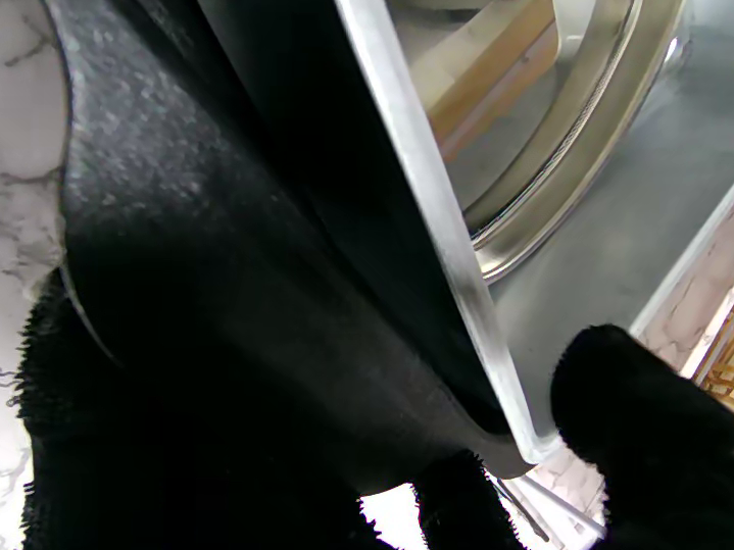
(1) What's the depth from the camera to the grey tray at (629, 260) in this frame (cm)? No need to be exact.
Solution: ~19 cm.
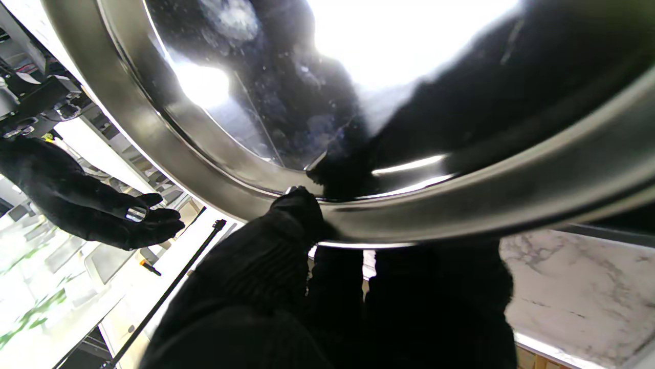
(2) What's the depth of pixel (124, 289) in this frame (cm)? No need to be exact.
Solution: ~124 cm.
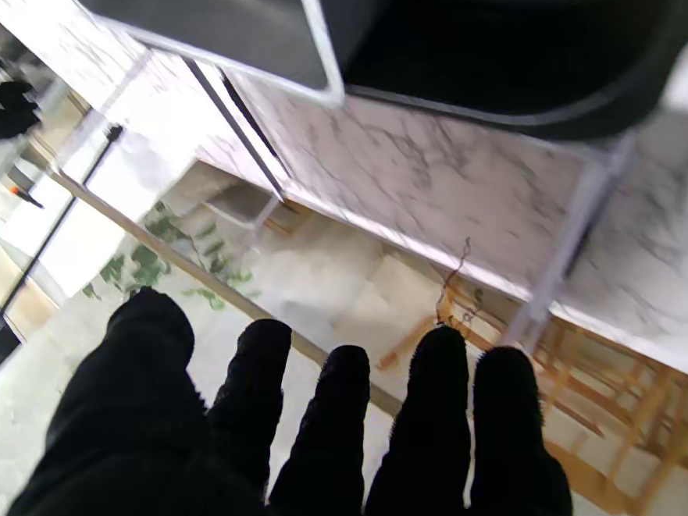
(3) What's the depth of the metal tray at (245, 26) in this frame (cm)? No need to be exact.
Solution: ~24 cm.
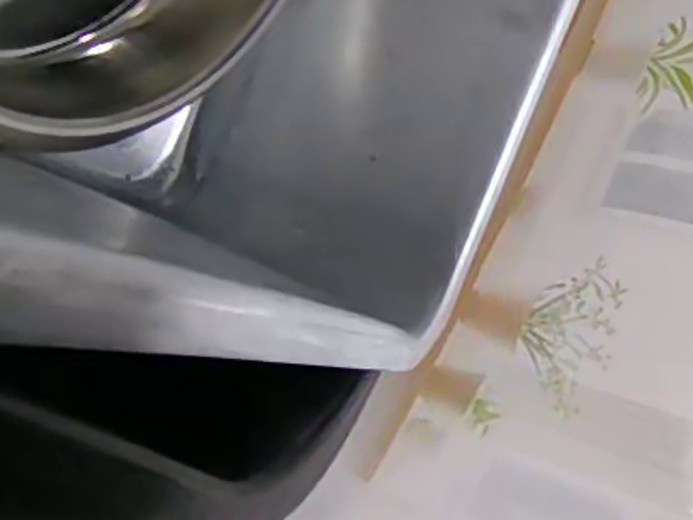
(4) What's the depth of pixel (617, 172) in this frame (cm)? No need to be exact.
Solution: ~61 cm.
